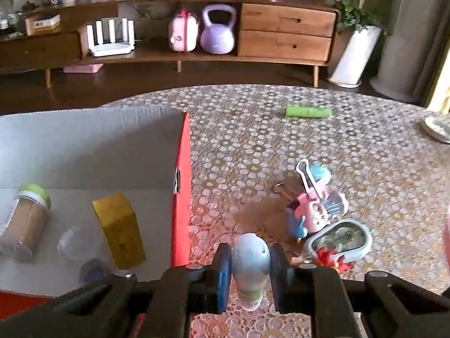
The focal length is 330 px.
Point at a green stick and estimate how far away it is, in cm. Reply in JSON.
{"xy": [308, 111], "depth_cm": 54.0}
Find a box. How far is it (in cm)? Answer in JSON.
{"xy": [81, 144], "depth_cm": 32.4}
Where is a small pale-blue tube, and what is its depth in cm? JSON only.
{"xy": [251, 261], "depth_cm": 13.4}
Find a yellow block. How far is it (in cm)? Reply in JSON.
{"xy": [120, 228], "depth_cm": 25.4}
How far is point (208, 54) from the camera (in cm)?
160.4
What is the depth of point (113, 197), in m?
0.26
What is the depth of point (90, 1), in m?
1.40
